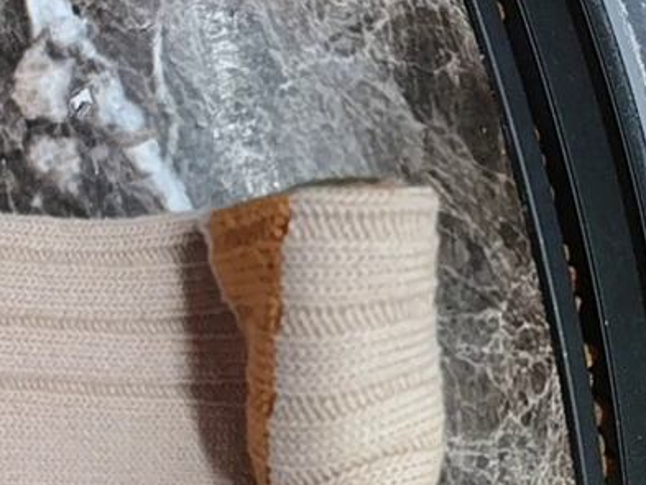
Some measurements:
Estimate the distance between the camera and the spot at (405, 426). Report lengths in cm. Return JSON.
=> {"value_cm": 7.5}
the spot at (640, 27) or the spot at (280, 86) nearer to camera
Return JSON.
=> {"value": "spot at (280, 86)"}
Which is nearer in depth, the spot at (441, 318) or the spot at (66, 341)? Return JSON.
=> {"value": "spot at (66, 341)"}
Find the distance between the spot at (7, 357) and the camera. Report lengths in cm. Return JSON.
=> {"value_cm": 7.6}
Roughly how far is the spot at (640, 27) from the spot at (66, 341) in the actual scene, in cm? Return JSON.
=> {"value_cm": 18.0}
